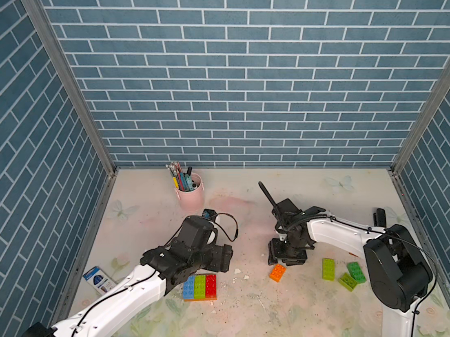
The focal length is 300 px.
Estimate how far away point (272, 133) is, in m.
1.141
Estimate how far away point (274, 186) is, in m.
1.177
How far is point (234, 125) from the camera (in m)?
1.111
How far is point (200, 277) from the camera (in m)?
0.898
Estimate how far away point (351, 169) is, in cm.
128.6
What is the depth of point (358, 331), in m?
0.839
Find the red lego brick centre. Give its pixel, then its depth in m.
(212, 287), 0.875 m
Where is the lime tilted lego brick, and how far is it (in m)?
(346, 280), 0.910 m
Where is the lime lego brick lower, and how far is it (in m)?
(328, 264), 0.951 m
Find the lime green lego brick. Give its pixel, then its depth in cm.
(200, 281), 88.5 cm
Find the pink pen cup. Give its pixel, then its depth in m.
(191, 201), 1.064 m
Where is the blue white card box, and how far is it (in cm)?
(101, 283), 90.6 cm
